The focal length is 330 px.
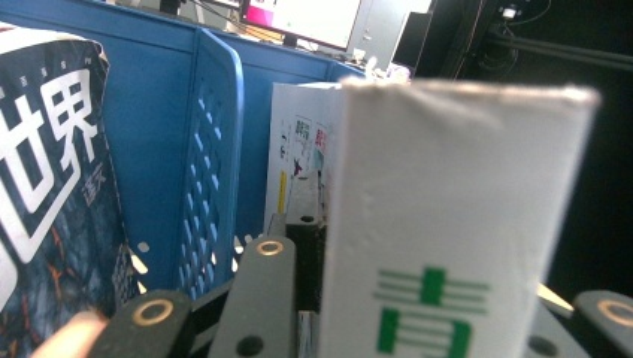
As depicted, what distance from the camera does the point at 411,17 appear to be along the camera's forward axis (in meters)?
2.239

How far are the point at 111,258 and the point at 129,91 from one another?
0.085 meters

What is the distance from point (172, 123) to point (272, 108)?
0.057 metres

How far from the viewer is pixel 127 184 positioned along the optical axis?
18.3 centimetres

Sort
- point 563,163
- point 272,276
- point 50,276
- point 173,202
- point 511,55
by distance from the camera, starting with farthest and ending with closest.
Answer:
point 511,55
point 173,202
point 50,276
point 272,276
point 563,163

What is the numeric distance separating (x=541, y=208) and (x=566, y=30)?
1545mm

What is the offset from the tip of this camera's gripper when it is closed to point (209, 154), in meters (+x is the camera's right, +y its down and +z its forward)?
(-0.057, -0.018, 0.030)

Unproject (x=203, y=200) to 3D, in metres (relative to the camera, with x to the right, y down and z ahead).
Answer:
(-0.053, 0.010, 0.150)

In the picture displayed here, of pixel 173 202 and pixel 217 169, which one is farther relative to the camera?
pixel 173 202

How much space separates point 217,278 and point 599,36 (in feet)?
4.881

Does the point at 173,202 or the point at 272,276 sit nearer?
the point at 272,276

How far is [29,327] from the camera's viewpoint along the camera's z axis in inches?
3.53

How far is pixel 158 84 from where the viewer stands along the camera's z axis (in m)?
0.167

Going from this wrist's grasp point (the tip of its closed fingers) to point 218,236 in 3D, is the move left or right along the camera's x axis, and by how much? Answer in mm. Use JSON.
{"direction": "left", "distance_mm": 47}

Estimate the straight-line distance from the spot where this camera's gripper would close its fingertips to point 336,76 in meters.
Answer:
0.116

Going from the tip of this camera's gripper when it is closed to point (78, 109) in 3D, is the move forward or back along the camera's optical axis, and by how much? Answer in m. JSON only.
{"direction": "forward", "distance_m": 0.022}

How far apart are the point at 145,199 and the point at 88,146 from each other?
0.178 feet

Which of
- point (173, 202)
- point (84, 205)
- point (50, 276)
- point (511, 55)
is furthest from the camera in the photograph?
point (511, 55)

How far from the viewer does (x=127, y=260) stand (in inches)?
7.62

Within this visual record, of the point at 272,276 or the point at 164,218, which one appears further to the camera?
the point at 164,218

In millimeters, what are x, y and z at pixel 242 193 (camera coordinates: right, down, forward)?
(-51, 10, 223)

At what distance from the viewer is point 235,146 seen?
11.2cm

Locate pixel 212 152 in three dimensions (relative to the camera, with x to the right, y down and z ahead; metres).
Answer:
(-0.044, -0.011, 0.135)

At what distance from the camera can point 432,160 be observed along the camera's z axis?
4.9 centimetres

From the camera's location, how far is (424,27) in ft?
6.699

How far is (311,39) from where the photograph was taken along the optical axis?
177.8 cm

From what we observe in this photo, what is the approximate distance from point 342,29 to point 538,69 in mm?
1000
